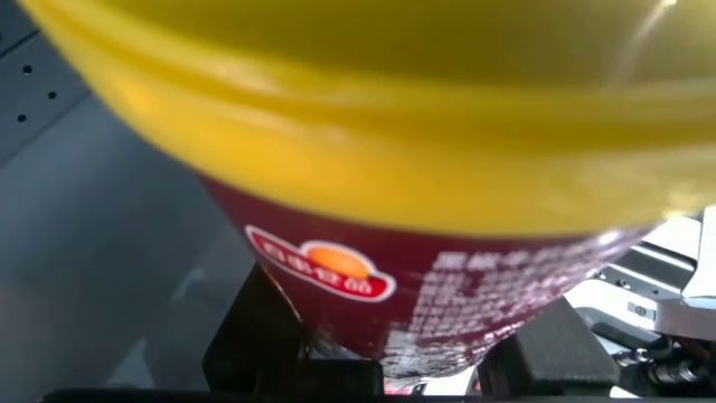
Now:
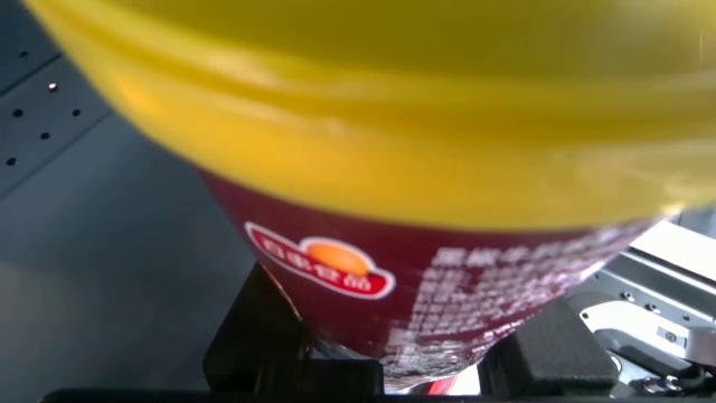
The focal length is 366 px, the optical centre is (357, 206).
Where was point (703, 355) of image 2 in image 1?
[671, 326]
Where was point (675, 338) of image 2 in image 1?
[644, 312]
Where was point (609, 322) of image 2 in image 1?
[583, 302]
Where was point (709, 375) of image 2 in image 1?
[678, 345]
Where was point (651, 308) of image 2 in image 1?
[622, 284]
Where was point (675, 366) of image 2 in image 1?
[645, 339]
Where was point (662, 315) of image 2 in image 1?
[632, 290]
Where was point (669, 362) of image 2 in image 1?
[640, 335]
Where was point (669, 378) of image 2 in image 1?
[639, 351]
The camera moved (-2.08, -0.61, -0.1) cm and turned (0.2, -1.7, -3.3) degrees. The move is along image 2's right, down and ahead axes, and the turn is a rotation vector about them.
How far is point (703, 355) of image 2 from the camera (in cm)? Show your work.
Same point in image 1: (671, 326)
Lens distortion: small
With the camera's turn undone = (671, 326) rotated by (-0.2, 1.7, 3.3) degrees = (683, 349)
Shift in x = 683 − 703 = -20 px
Pixels from centre = 683 − 357 = 326 px
Depth = (focal length × move right − pixels from centre × move ahead) / shift = (366 × (-2.08) − 326 × (-0.1)) / (-20) = (-761.28 − (-32.6)) / (-20) = -728.68 / (-20) = 36.4 cm
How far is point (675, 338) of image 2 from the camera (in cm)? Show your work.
Same point in image 1: (644, 312)
Lens distortion: small
With the camera's turn undone = (644, 312) rotated by (-0.2, 1.7, 3.3) degrees = (655, 333)
Shift in x = 655 − 675 = -20 px
Pixels from centre = 655 − 357 = 298 px
Depth = (focal length × move right − pixels from centre × move ahead) / shift = (366 × (-2.08) − 298 × (-0.1)) / (-20) = (-761.28 − (-29.8)) / (-20) = -731.48 / (-20) = 36.6 cm
